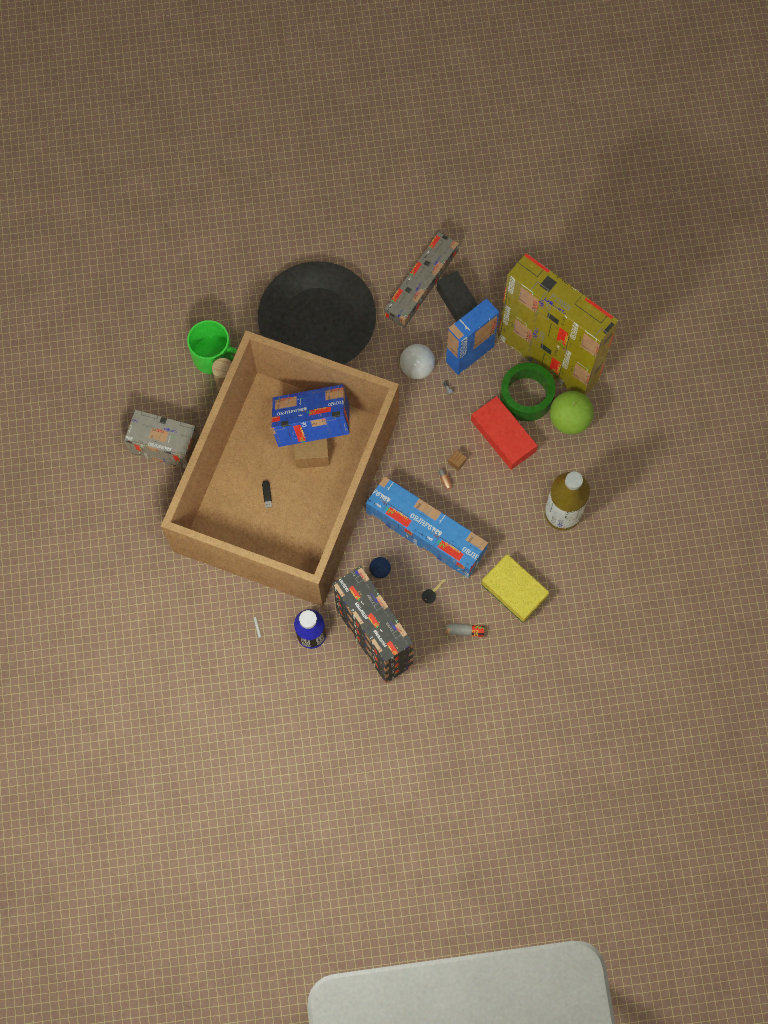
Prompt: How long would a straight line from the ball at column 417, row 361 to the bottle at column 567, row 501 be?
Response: approx. 0.41 m

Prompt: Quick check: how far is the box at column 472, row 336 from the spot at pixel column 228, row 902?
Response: approx. 1.11 m

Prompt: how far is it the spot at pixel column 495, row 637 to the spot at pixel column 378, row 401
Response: approx. 0.49 m

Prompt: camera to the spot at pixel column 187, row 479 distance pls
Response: approx. 2.89 m

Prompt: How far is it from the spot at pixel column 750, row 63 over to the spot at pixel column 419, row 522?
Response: approx. 1.21 m

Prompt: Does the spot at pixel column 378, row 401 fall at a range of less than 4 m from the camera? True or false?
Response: true

